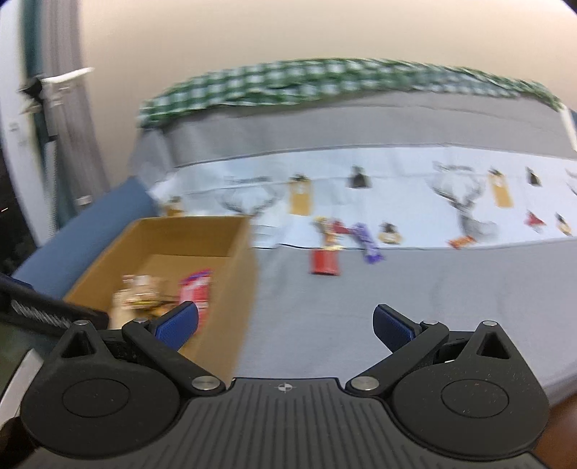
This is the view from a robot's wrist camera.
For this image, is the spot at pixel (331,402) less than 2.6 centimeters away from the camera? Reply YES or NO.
NO.
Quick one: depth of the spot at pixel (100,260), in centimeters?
Roughly 43 centimeters from the viewpoint.
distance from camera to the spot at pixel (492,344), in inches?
I'd say 3 inches.
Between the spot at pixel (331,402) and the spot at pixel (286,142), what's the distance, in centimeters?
approx 75 centimeters
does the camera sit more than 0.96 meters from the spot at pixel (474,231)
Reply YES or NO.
NO.
